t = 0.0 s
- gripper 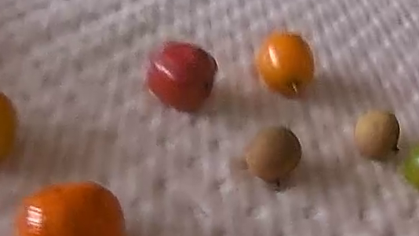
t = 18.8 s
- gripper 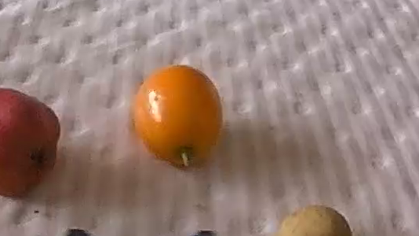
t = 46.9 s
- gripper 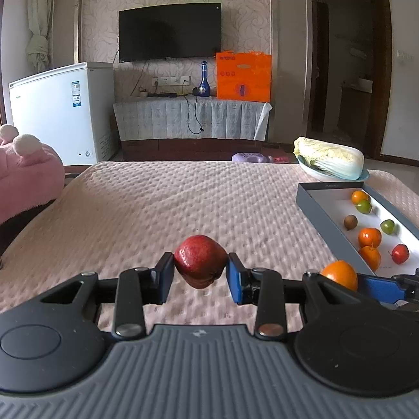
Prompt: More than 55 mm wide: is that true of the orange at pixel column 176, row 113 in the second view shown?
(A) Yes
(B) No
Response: (B)

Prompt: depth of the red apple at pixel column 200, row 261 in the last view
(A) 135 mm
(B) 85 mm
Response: (A)

